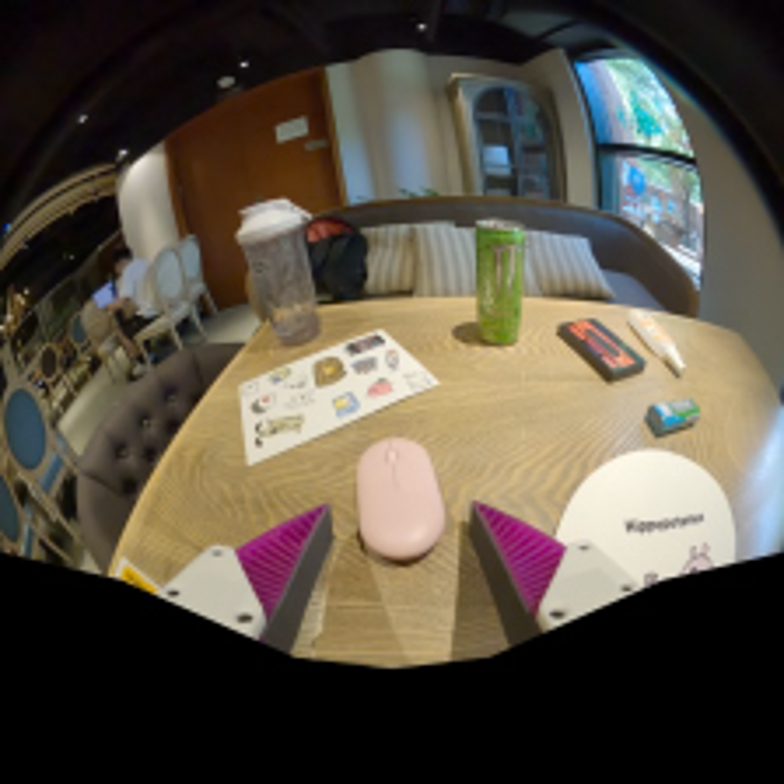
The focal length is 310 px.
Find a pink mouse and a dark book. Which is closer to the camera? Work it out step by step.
Pink mouse: pixel (400, 505), depth ~ 19.6 cm
Dark book: pixel (600, 348), depth ~ 31.3 cm
Compare the depths: 19.6 < 31.3
Answer: pink mouse
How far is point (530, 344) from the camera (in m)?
0.361
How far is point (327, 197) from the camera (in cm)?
251.0
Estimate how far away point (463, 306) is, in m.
0.466
